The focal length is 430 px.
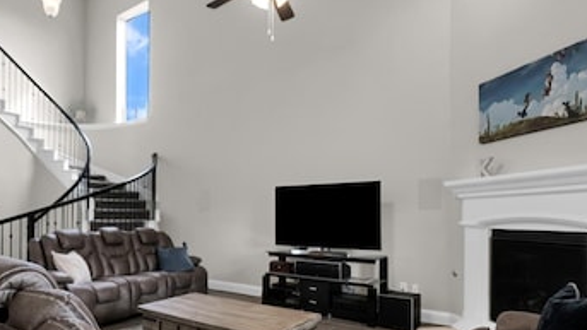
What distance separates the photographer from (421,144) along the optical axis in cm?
477

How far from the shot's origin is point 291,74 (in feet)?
19.1

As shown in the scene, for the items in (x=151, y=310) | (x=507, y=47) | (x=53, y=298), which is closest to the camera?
(x=53, y=298)

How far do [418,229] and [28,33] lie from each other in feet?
26.2

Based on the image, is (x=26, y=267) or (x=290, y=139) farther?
(x=290, y=139)

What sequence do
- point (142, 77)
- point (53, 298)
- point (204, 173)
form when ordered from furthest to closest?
point (142, 77) → point (204, 173) → point (53, 298)

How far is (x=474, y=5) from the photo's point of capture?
4.52 meters

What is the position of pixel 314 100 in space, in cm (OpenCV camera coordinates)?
(22, -78, 558)

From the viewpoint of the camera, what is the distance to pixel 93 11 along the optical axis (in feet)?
29.3

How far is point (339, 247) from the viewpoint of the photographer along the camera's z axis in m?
4.83

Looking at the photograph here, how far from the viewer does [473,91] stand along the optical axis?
4464 millimetres

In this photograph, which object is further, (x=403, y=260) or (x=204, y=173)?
(x=204, y=173)

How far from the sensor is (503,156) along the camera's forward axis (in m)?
4.13

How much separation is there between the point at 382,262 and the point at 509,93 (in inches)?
78.3

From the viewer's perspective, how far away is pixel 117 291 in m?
4.00

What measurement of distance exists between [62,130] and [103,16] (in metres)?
2.48

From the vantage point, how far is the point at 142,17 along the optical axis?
8.30 meters

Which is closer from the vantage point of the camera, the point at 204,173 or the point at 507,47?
the point at 507,47

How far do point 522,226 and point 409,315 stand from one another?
4.14 feet

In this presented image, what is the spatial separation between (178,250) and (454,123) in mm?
3405

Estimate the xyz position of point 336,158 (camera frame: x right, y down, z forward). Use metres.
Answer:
(0.48, -0.05, 5.33)

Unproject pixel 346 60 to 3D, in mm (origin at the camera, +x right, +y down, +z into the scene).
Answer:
(585, -1194, 5379)

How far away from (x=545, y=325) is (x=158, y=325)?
8.06 feet
